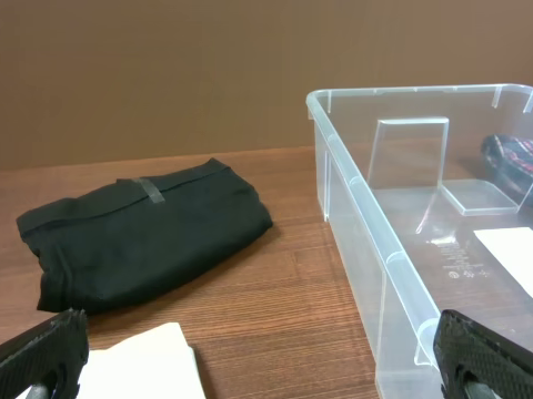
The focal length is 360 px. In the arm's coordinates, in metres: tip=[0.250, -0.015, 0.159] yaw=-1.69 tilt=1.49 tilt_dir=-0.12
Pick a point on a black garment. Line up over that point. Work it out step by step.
Black garment: at (123, 244)
Spot straight below the gripper: below the image
Error right in the image ≈ -0.137 m
Error up in the image ≈ 0.209 m
Image right, in the arm's axes = (cos(yaw), sin(yaw)) = (cos(-1.69), sin(-1.69)) = (-0.119, -0.993)
Image up, in the arm's axes = (-sin(yaw), cos(yaw)) = (0.993, -0.119)
Move = error right × image right + error up × image up = -0.137 × (-0.119, -0.993) + 0.209 × (0.993, -0.119) = (0.224, 0.111) m
New position = tip + move = (0.250, -0.015) + (0.224, 0.111) = (0.474, 0.096) m
Distance to move = √(0.224² + 0.111²) = 0.250 m
Lined up before moving (within 0.02 m)? 0.250 ≥ 0.02, so no
